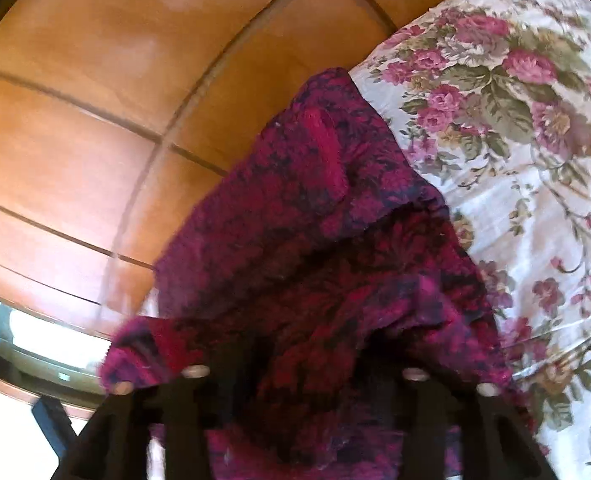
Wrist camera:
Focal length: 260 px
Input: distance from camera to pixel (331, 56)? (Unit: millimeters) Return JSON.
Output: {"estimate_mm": 324}
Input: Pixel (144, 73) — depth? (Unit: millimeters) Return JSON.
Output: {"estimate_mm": 289}
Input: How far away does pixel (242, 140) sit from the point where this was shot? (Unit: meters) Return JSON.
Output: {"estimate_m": 0.432}
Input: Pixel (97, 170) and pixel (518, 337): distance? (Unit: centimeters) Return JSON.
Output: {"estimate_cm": 63.3}
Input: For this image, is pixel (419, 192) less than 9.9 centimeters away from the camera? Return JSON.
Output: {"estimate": false}
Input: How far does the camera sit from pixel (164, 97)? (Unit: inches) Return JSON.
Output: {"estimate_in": 13.1}
